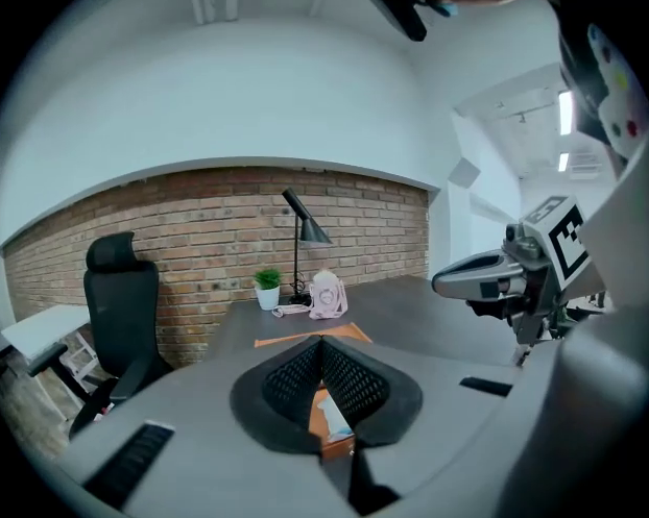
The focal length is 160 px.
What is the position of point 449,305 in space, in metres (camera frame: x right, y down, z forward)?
(0.555, 0.212, 0.580)

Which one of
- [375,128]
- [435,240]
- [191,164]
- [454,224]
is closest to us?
[191,164]

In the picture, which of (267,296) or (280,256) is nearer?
(267,296)

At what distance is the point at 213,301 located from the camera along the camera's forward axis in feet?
2.364

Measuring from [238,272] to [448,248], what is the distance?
1.450 m

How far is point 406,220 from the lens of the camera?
1.090 metres

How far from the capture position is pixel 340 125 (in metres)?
0.698

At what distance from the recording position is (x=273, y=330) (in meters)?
0.506

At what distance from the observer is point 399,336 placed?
440 millimetres

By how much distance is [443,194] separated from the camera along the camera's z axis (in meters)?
1.014

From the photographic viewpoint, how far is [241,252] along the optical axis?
2.459ft

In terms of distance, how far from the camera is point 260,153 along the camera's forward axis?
59.7cm

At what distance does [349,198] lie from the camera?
36.00 inches

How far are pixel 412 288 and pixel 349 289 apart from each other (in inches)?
14.98

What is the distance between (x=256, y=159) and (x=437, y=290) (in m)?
0.818

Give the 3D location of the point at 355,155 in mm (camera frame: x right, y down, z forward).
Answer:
(165, -556, 747)

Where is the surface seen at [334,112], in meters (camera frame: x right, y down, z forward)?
(0.053, -0.812, 0.677)

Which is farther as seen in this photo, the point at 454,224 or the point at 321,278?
the point at 454,224

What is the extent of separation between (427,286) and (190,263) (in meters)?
1.335

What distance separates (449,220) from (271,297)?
4.364 feet

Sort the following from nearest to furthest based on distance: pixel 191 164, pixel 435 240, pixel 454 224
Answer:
pixel 191 164, pixel 454 224, pixel 435 240

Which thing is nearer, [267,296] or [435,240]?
[267,296]

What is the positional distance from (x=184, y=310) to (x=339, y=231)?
986 mm
